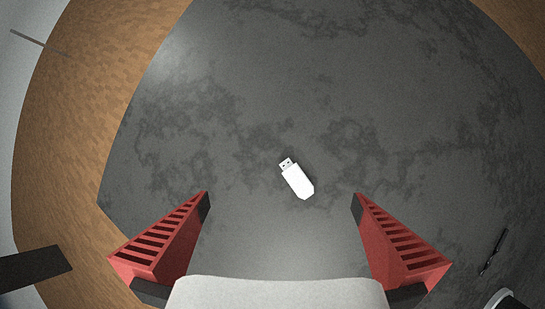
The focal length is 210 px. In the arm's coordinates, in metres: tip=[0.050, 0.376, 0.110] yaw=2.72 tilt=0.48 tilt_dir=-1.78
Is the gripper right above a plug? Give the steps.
Plug: pixel (297, 179)
Spot straight below the gripper: (291, 185)
Gap right in the picture ≈ 0.006 m
Gap up in the picture ≈ 0.007 m
Picture right, in the arm's axes = (cos(yaw), sin(yaw)) = (cos(2.72), sin(2.72)) = (-0.912, 0.409)
Picture up, in the arm's axes = (-sin(yaw), cos(yaw)) = (-0.409, -0.912)
Move = gap right × picture right + gap up × picture up = 0.006 × (-0.912, 0.409) + 0.007 × (-0.409, -0.912) = (-0.008, -0.004) m
Target = tip + move = (0.050, 0.376) + (-0.008, -0.004) = (0.042, 0.372) m
Distance to move = √((-0.008)² + (-0.004)²) = 0.009 m
Lined up (within 0.02 m)? 0.009 < 0.02, so yes
